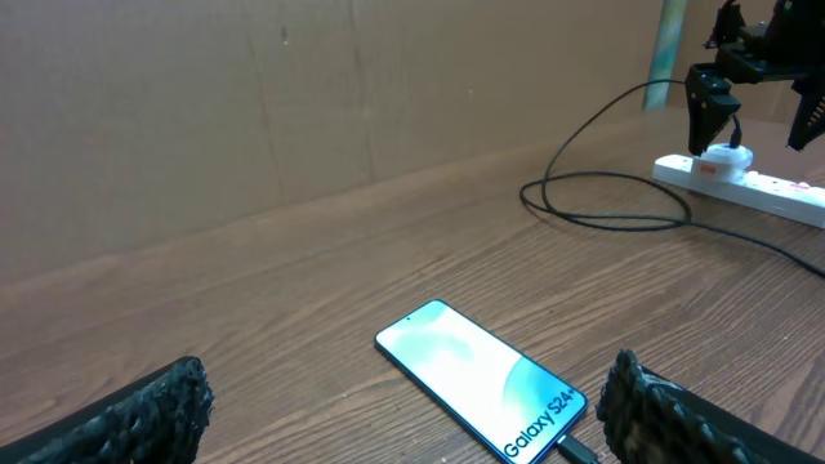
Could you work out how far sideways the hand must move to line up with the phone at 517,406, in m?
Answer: 0.070 m right to line up with the phone at 517,406.
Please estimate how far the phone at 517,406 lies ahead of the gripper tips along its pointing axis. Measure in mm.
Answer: Still 129 mm.
